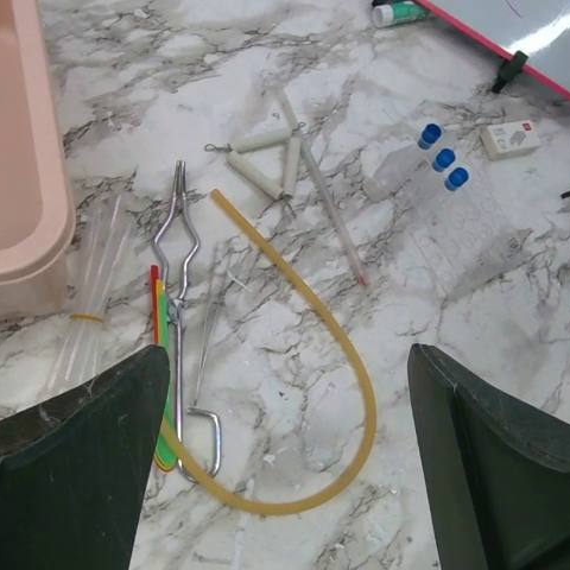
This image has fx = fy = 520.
Were the photo printed and hung upside down on a wall, which of the amber rubber tube at (x=337, y=331) or the white clay triangle at (x=265, y=160) would be seen nearer the floor?
the white clay triangle
If the gripper ignored the item closer to the image's top edge, which of the white clay triangle at (x=265, y=160) or the amber rubber tube at (x=337, y=331) would it pick?
the amber rubber tube
